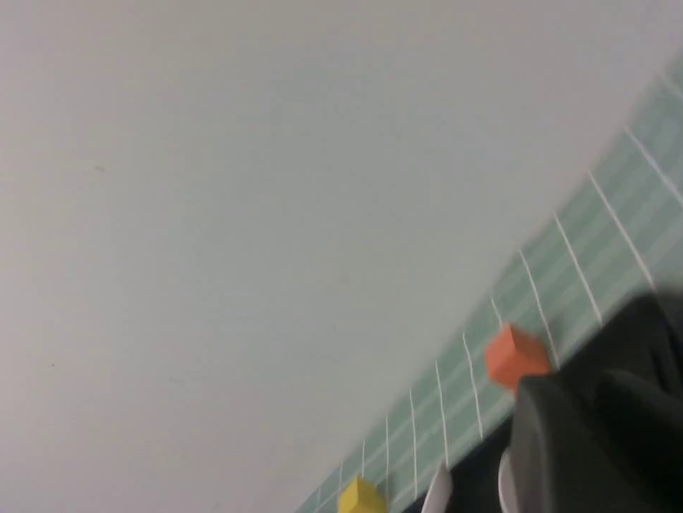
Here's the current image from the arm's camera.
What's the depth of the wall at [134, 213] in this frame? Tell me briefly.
Measured from the camera, the wall at [134, 213] is 596 millimeters away.
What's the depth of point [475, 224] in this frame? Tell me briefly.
Measured from the camera, point [475, 224] is 611 millimeters away.
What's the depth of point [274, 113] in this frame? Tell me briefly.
Measured from the camera, point [274, 113] is 550 millimeters away.
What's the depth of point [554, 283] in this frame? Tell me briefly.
Measured from the camera, point [554, 283] is 529 millimeters away.
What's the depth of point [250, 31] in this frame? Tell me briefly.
Measured from the camera, point [250, 31] is 514 millimeters away.
